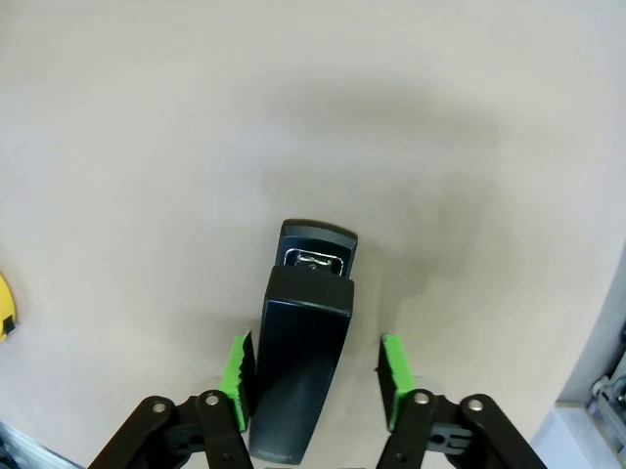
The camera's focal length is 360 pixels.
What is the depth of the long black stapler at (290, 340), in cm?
10.8
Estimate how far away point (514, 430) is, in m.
0.080
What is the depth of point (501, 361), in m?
0.169
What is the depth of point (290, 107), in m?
0.139
